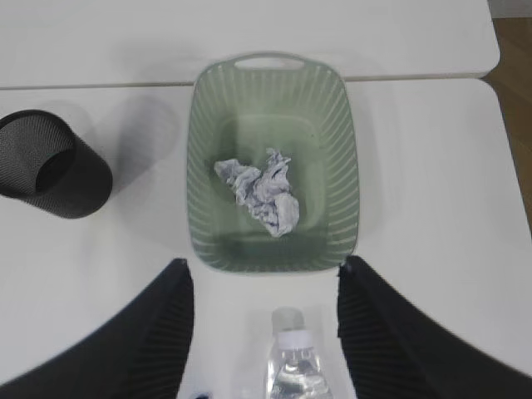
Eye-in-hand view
my fingertips and the basket located at (258, 103): how far apart in mm? Format: JSON
Answer:
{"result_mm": 372}
How far apart sideways are the gripper tips and the bottle, and in what direction in mm? Format: JSON Use signs: + is left.
Answer:
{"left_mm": -30}
In the gripper's own frame, what's the up/down move from the current aim to the bottle in mm? Format: JSON Count up as positive.
Answer:
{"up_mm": -239}
remaining fingertip advance to the bottle in mm? Format: JSON
Answer:
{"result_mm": 164}
